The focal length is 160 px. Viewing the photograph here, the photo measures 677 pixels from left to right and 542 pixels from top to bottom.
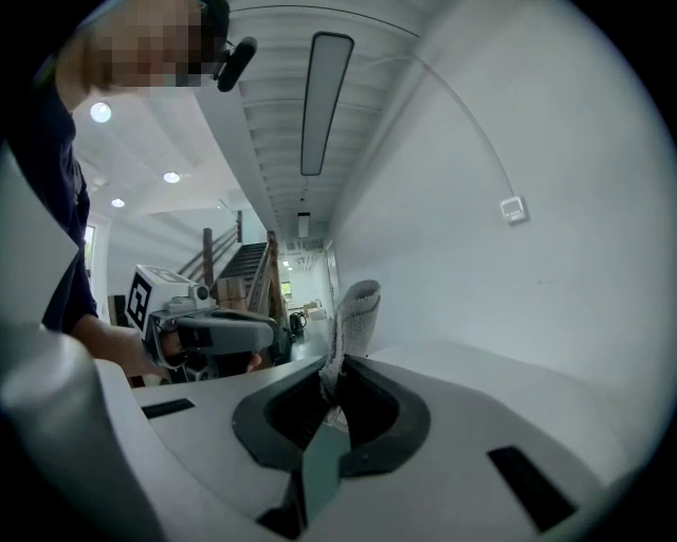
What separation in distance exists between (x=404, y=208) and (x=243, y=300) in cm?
131.2

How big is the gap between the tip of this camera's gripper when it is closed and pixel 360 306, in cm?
3.8

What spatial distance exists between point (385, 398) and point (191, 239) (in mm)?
3634

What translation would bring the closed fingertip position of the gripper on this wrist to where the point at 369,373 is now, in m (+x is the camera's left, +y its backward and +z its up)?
(-0.025, 0.027, -0.003)

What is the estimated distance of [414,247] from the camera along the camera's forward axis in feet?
3.317

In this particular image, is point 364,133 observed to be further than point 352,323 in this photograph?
Yes

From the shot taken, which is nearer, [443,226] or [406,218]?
[443,226]

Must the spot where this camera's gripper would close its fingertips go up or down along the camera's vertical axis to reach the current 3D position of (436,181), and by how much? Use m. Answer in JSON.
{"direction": "up", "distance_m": 0.556}

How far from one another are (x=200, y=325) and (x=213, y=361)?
0.177 ft

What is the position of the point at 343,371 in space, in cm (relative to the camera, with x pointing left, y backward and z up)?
(-0.3, -9.4, -6.4)

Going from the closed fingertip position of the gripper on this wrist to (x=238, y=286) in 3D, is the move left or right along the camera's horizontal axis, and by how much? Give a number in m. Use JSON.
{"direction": "left", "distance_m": 0.683}

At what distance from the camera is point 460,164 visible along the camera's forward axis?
1.805 feet

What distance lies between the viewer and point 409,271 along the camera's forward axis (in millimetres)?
1088

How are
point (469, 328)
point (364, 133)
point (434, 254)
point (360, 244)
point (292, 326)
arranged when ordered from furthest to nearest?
point (292, 326), point (360, 244), point (364, 133), point (434, 254), point (469, 328)

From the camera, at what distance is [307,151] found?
1.101 m

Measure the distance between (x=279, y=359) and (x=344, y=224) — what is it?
7.837 feet

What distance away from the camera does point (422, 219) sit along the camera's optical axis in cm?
89.1

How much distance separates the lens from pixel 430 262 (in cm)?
88.2

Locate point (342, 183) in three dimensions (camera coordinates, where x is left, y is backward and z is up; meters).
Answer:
(-0.059, -2.196, 1.338)

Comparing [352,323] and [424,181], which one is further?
[424,181]

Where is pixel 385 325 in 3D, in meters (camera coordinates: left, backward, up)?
(-0.479, -1.537, -0.531)

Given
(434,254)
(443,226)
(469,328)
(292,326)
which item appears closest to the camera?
(469,328)

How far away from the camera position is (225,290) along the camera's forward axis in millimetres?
968

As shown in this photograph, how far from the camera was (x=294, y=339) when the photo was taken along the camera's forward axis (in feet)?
11.440

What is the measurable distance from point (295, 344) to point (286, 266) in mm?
2376

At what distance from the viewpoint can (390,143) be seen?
1012 mm

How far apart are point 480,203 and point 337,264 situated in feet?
9.272
